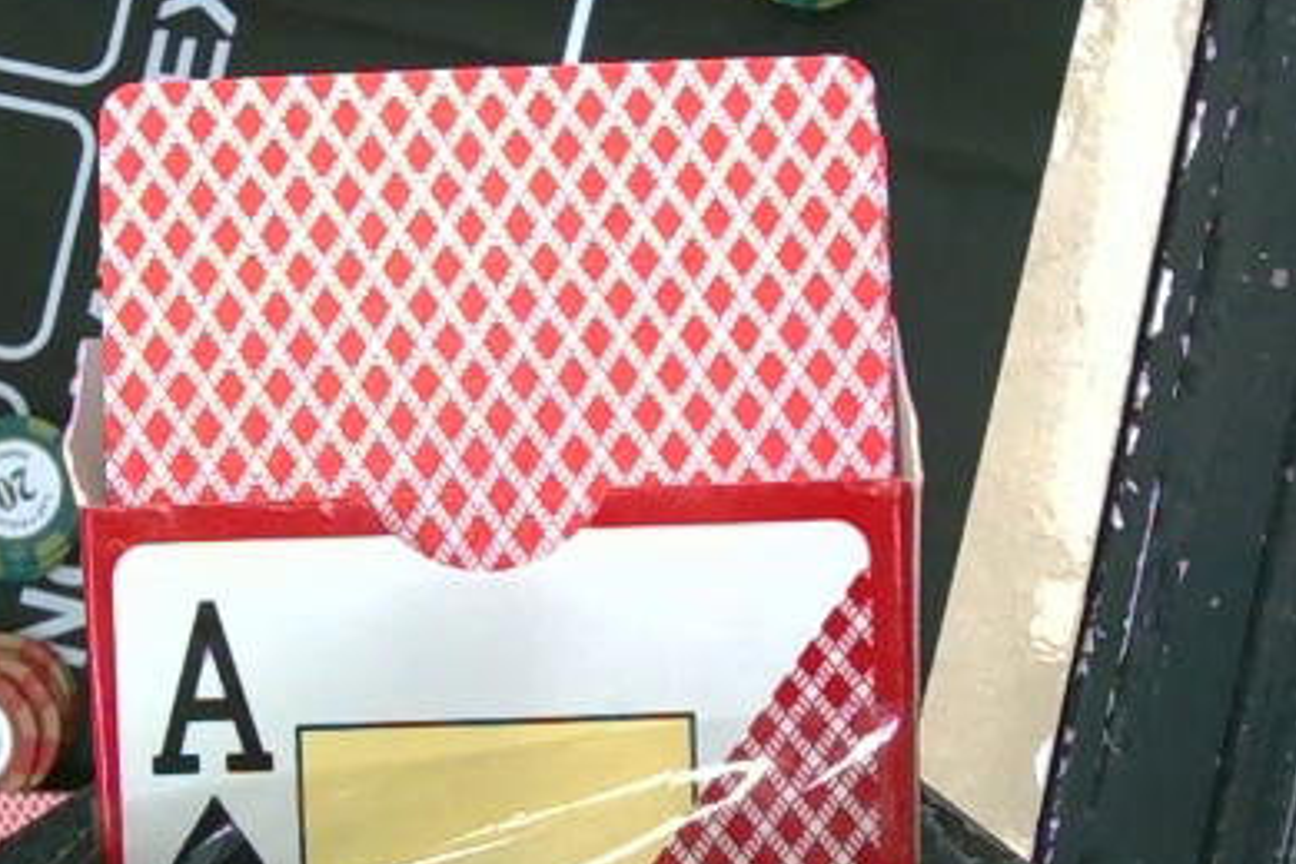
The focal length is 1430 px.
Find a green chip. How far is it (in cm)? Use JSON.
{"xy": [4, 476], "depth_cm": 37.9}
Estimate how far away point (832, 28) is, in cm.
38.3
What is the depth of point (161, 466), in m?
0.111
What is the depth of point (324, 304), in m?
0.113
